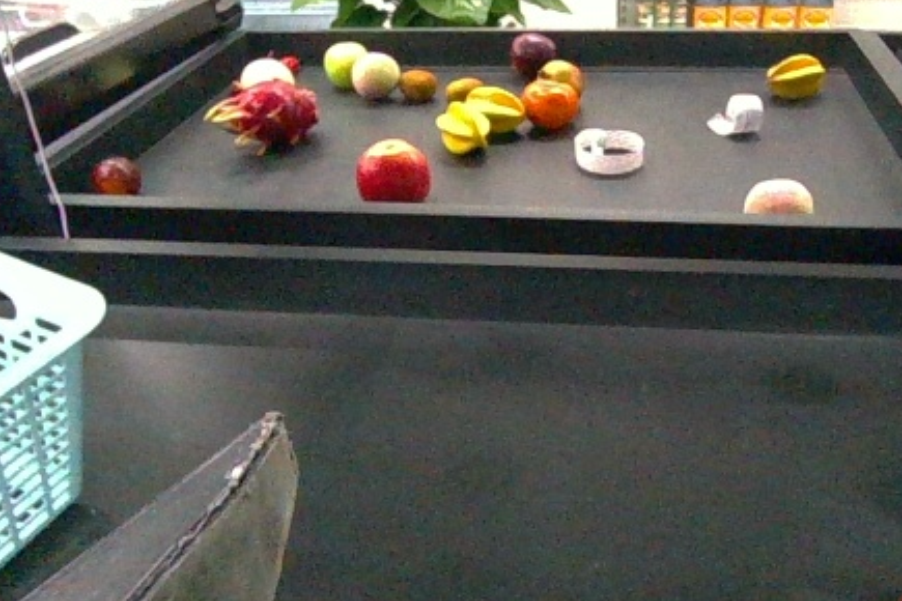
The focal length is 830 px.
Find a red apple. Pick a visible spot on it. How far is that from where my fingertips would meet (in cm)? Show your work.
Where the fingertips would meet: pixel (613, 434), depth ≈ 10.0 cm
Red apple: pixel (392, 170), depth ≈ 106.3 cm
Ahead = object depth - fingertip depth = 106.3 - 10.0 = 96.3 cm
Right of the fingertips ≈ -20.8 cm
Down from the fingertips ≈ -12.2 cm
Distance = √(ahead² + right² + down²) = √(96.3² + (-20.8)² + (-12.2)²) = 99.3 cm
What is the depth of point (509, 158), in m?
1.218
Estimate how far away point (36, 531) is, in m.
0.586
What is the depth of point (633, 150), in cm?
118.0
